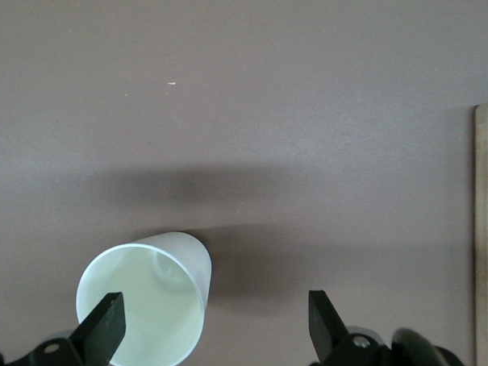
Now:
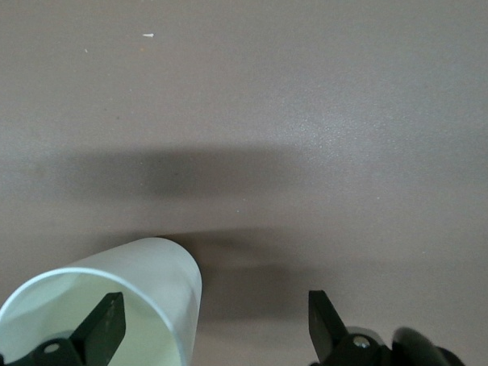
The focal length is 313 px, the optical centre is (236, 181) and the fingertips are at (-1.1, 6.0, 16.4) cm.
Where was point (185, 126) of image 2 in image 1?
[198, 149]
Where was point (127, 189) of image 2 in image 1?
[155, 196]
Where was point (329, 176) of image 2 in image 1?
[305, 185]
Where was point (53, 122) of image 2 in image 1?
[101, 146]
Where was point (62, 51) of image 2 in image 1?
[108, 95]
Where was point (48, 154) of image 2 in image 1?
[97, 170]
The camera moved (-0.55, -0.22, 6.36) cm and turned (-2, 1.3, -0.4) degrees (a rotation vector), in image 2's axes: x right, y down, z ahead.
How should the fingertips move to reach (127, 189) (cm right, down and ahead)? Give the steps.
Match in image 1: (155, 196)
Lens distortion: small
With the camera's turn undone = (155, 196) rotated by (2, -1.3, 0.4) degrees = (147, 185)
Parallax in x = 147 - 127 = 20 px
Pixels from centre = 147 - 236 = -89 px
Depth = (focal length · move right - pixels from centre · move ahead) / parallax = (313 · (-0.55) - (-89) · 6.36) / 20 = (-172.15 - (-566.04)) / 20 = 393.89 / 20 = 19.7 cm
Right of the camera = (x - centre x) · depth / focal length = (127 - 236) · 19.7 / 313 = -6.9 cm
Down from the camera = (y - centre y) · depth / focal length = (189 - 181) · 19.7 / 313 = 0.5 cm
Offset = (right, down, depth) - fingertips = (-6.9, 0.5, 19.7) - (-1.1, 6.0, 16.4) = (-5.8, -5.5, 3.3) cm
Between the fingers? no
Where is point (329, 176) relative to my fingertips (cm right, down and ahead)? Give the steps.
Match in image 1: (305, 185)
Lens distortion: small
With the camera's turn undone = (305, 185) rotated by (2, -1.3, 0.4) degrees = (298, 175)
Parallax in x = 298 - 329 = -31 px
Pixels from centre = 298 - 236 = 62 px
Depth = (focal length · move right - pixels from centre · move ahead) / parallax = (313 · (-0.55) - 62 · 6.36) / (-31) = (-172.15 - 394.32) / (-31) = -566.47 / (-31) = 18.3 cm
Right of the camera = (x - centre x) · depth / focal length = (329 - 236) · 18.3 / 313 = 5.4 cm
Down from the camera = (y - centre y) · depth / focal length = (176 - 181) · 18.3 / 313 = -0.3 cm
Offset = (right, down, depth) - fingertips = (5.4, -0.3, 18.3) - (-1.1, 6.0, 16.4) = (6.5, -6.3, 1.9) cm
Between the fingers? no
